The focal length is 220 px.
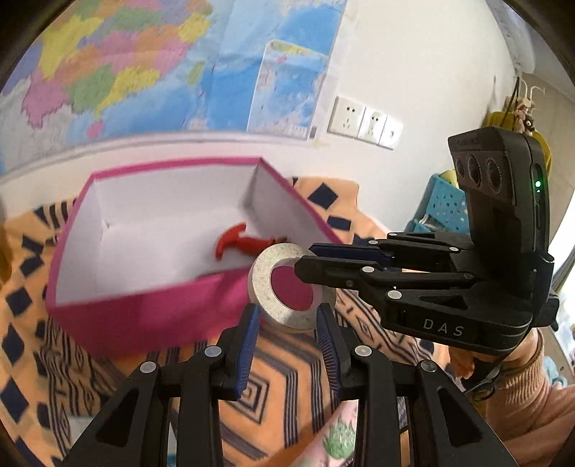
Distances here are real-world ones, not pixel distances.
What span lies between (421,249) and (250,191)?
1.068ft

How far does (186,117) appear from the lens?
283 millimetres

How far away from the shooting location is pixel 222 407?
0.167m

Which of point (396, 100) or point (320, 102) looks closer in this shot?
point (320, 102)

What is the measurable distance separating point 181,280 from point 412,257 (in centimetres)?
26.2

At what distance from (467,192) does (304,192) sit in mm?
373

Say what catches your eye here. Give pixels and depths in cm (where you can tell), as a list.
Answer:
- pink box (151, 316): 14.7 cm
- grey speckled ring (268, 287)
- blue perforated basket (443, 204): 70.2 cm
- orange patterned cloth (273, 391): 19.2 cm

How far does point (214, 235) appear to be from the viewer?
1.118 ft

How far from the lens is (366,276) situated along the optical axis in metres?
0.109

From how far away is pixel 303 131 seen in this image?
0.398 metres

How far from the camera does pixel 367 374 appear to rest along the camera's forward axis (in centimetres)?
6.7

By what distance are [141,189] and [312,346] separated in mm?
336

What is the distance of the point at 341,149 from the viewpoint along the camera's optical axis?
1.529ft

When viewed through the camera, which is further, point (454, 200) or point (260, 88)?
point (454, 200)

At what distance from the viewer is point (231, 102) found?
11.82 inches

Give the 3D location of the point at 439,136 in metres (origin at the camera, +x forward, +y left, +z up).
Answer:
(0.576, -0.544, 0.420)

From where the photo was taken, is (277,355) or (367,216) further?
(367,216)

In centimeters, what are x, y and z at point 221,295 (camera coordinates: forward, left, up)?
(17.4, 5.4, -3.5)
